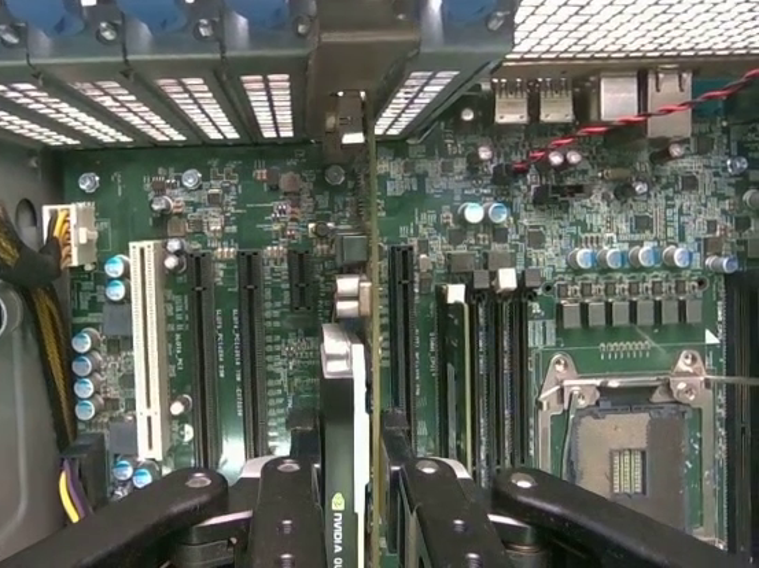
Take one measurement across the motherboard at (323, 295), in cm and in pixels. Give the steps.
True span ≈ 27.6 cm
Opposite edges: (71, 276), (727, 327)
Span in the image = √((727 − 71)² + (327 − 276)²) = 658 px
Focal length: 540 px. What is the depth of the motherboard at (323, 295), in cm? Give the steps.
Distance from the camera = focal length × true span / span in the image = 540 × 27.6 / 658 = 22.7 cm
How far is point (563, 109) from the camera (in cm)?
20.9
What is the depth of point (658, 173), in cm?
22.7
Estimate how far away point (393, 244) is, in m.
0.224
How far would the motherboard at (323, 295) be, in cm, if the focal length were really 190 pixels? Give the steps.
Distance from the camera = focal length × true span / span in the image = 190 × 27.6 / 658 = 8.0 cm
